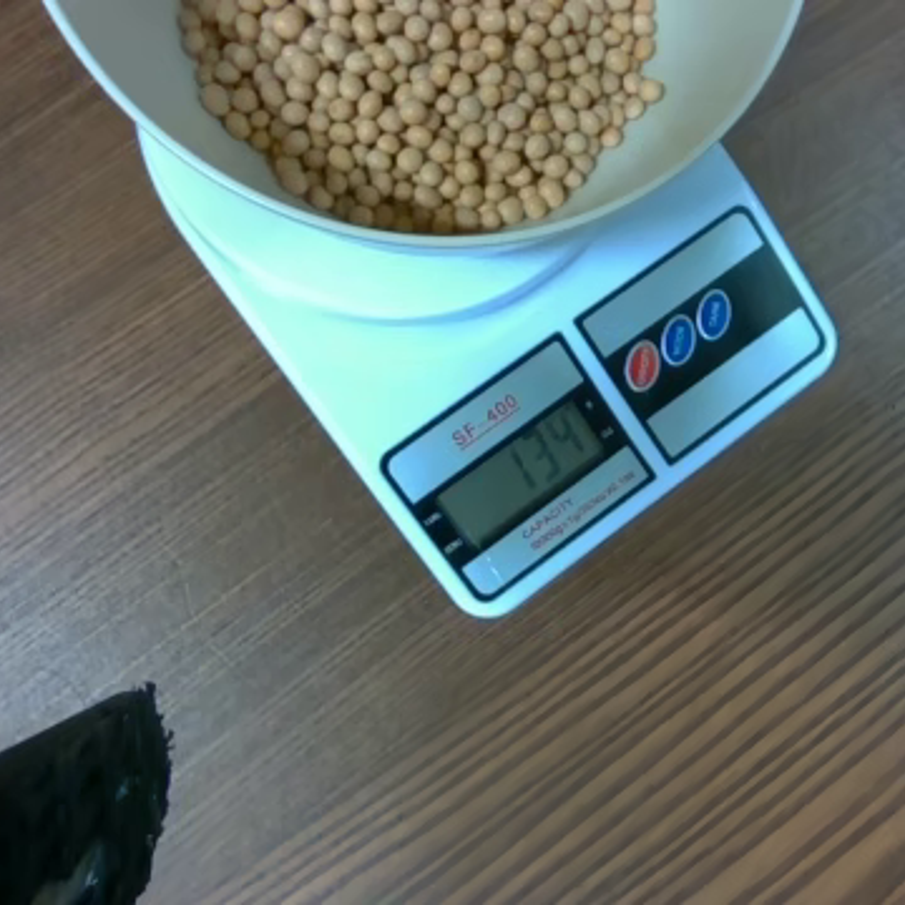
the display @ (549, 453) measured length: 0.051 m.
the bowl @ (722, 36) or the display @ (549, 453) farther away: The display.
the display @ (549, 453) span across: 0.019 m.
